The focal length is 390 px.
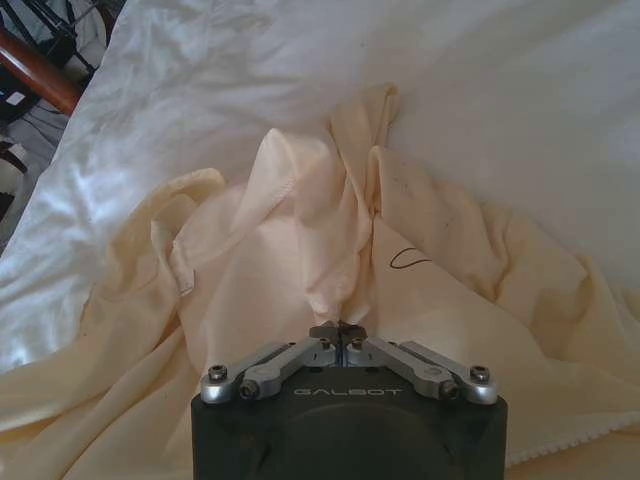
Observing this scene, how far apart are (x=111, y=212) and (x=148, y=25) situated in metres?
0.625

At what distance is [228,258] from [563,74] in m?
0.252

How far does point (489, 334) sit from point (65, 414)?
25.4 centimetres

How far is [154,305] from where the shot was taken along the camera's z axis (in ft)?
0.962

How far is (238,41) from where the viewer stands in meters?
0.540

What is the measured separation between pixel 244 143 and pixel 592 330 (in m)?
0.337

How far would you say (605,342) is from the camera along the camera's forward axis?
16.3 centimetres

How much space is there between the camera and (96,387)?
253mm

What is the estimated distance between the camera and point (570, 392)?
0.519 ft

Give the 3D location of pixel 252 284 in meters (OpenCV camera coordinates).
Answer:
(-0.041, 0.027, 0.252)

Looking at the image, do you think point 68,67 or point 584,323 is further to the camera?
point 68,67

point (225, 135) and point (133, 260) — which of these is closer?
point (133, 260)

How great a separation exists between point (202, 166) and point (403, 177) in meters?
0.252

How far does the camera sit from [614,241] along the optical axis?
0.183 m

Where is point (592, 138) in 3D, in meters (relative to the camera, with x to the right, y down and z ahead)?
(0.150, -0.057, 0.211)

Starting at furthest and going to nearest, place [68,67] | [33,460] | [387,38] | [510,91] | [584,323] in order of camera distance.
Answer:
[68,67], [387,38], [510,91], [33,460], [584,323]

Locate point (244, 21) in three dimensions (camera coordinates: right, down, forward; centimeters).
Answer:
(-10.5, -32.6, 57.4)

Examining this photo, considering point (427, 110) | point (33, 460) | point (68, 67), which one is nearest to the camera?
point (33, 460)

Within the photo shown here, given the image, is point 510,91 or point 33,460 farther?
point 510,91

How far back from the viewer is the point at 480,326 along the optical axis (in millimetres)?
181

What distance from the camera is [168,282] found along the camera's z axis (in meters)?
0.300

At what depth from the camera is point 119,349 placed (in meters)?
0.272

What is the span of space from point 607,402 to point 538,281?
5.6cm
